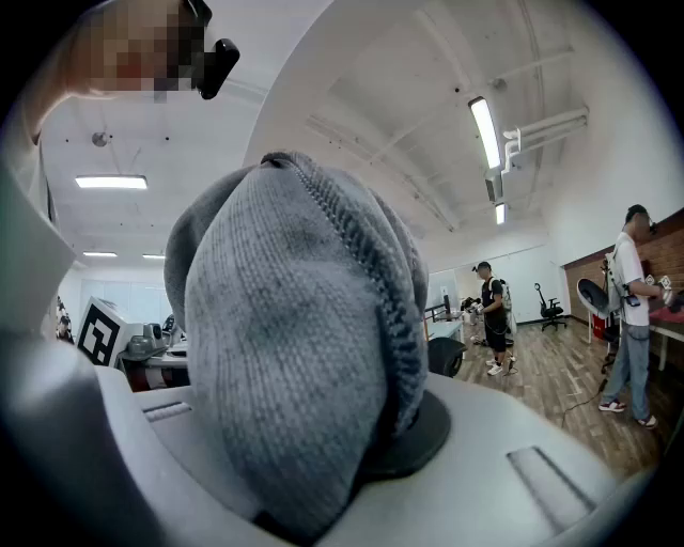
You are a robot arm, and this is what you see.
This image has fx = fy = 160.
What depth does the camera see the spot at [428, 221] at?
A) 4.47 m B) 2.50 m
A
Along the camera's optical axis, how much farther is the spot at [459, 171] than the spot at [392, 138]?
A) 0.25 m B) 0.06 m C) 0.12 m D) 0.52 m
D
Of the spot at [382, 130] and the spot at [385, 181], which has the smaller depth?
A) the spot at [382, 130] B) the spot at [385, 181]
A
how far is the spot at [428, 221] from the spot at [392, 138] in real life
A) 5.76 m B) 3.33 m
B
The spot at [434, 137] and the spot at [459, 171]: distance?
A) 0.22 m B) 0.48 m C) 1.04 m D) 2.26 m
C
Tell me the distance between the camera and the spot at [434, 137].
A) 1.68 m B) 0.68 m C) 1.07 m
A
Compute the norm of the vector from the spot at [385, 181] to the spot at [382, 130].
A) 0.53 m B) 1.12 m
B
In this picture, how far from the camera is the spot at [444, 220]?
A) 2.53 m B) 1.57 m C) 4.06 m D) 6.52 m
C
